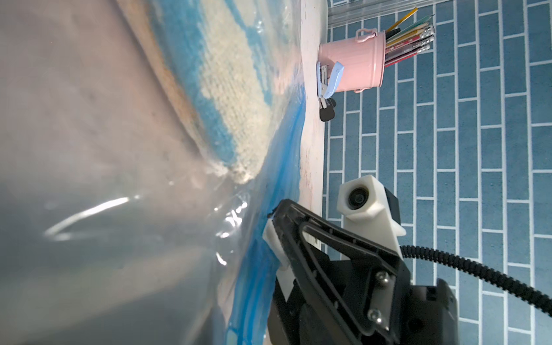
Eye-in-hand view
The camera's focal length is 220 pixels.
### Along the viewing direction, how far away is the surface at (409, 192)? No need to be exact.
Roughly 0.56 m

### Compute the depth of the surface at (237, 63) in camera coordinates. No need to be exact.
Roughly 0.10 m

### Can you tell if the surface at (202, 334) is closer to the camera than the surface at (386, 39)? Yes or no?
Yes

### Which has more distance from the camera: the surface at (348, 198) or the surface at (410, 52)?
The surface at (410, 52)

### is the camera less than 0.4 m away from the surface at (354, 216)
Yes or no?
Yes

### need distance the surface at (202, 334) to the surface at (409, 192)
No need to be exact.
Roughly 0.59 m

### Work out how far the surface at (348, 198) is from the surface at (386, 39). No need to be exact.
Roughly 0.37 m

